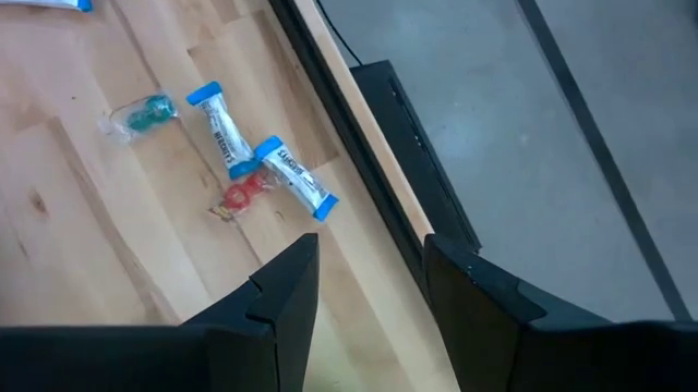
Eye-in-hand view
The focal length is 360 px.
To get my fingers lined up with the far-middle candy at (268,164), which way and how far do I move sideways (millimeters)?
left 86 millimeters
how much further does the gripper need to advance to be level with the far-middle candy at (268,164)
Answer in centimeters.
23.1 centimeters
